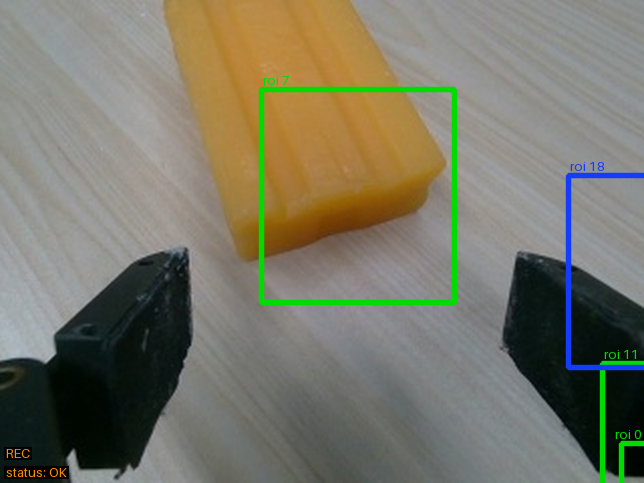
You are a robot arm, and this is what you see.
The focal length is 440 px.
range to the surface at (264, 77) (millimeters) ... 150
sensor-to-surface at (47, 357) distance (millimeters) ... 131
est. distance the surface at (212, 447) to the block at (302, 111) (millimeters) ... 108
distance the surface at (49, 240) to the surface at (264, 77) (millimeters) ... 94
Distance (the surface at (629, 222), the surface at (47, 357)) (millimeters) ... 213
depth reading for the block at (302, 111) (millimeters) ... 145
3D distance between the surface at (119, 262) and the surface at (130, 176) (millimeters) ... 36
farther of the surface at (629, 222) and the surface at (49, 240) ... surface at (629, 222)
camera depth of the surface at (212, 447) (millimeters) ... 126
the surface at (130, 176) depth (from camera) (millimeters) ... 163
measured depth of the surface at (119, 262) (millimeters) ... 148
